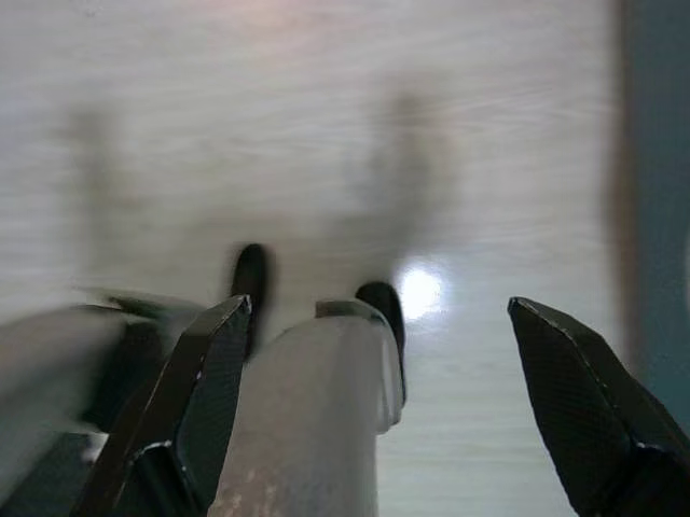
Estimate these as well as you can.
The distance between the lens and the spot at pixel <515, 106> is fifty-eight centimetres.
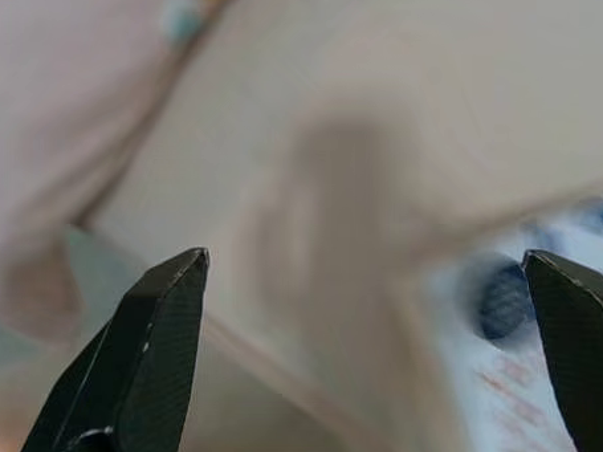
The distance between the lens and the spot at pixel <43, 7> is twenty-five centimetres.
